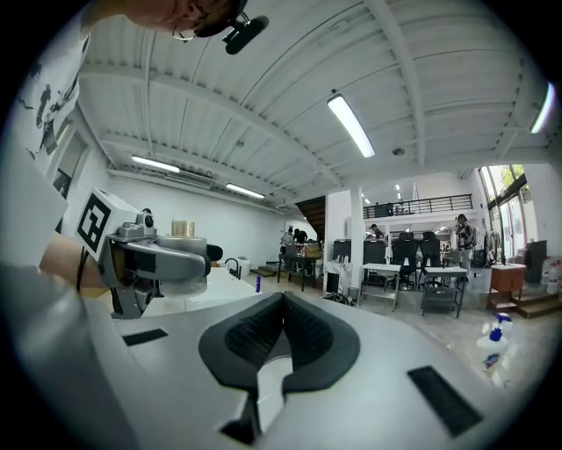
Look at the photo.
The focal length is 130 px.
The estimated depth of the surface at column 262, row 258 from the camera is 6.0 m.
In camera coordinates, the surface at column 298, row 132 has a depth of 2.1 m.
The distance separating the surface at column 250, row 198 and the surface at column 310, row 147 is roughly 3.6 m.
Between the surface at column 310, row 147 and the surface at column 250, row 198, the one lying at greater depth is the surface at column 250, row 198.
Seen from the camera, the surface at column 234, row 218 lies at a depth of 5.2 m.
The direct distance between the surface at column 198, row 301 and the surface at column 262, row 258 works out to 5.0 m.
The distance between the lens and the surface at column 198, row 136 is 2.2 m.
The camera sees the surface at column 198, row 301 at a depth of 1.1 m.
